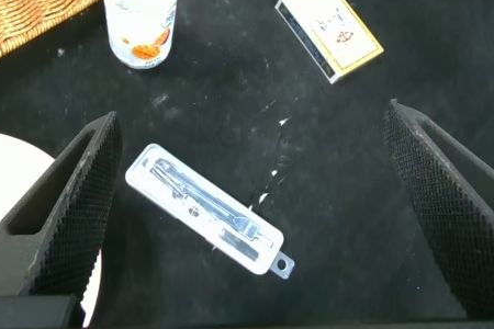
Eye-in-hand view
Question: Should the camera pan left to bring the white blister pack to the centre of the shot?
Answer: Yes

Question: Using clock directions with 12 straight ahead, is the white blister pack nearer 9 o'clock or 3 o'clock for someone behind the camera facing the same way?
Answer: 9 o'clock

